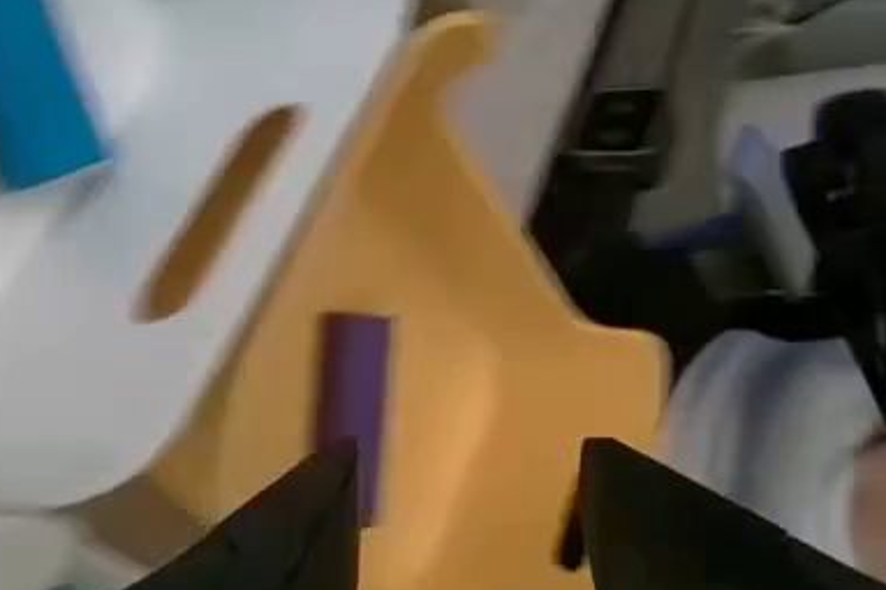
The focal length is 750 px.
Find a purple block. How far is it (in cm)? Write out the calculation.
Position in the image: (355, 334)
Opposite edges: (315, 415), (382, 420)
Apparent span = √((382 - 315)² + (420 - 415)²) = 67 px
Actual span ≈ 2.2 cm
Depth = focal length · actual span / apparent span = 750 · 2.2 / 67 = 24.6 cm
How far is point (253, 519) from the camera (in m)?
0.08
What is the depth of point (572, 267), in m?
0.37
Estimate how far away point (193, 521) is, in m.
0.22
